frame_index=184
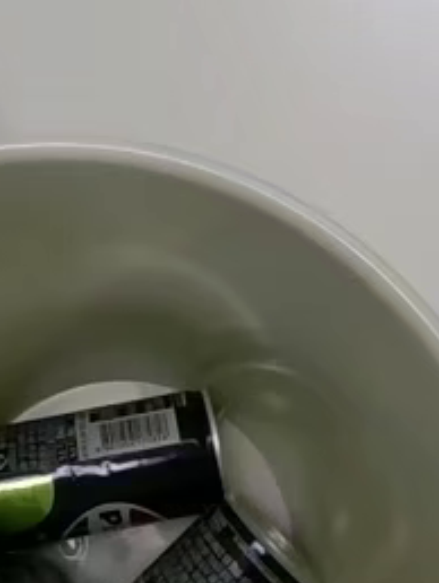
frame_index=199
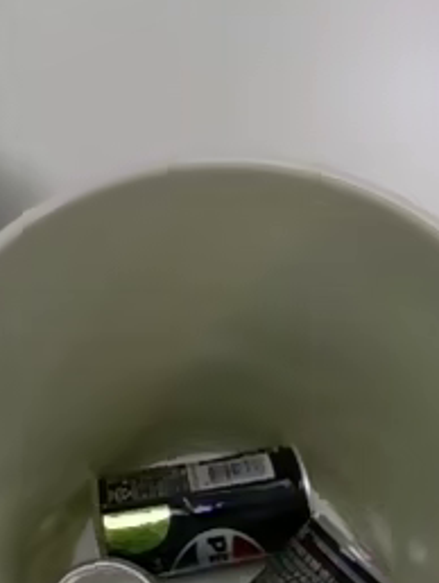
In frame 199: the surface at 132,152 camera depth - 59.8 cm
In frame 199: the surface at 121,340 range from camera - 37.1 cm
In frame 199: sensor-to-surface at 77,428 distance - 40.1 cm
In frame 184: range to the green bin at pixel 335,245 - 19.6 cm
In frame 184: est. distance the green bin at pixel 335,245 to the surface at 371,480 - 9.4 cm
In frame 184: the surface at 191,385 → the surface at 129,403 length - 2.6 cm
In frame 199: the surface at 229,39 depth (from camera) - 64.8 cm
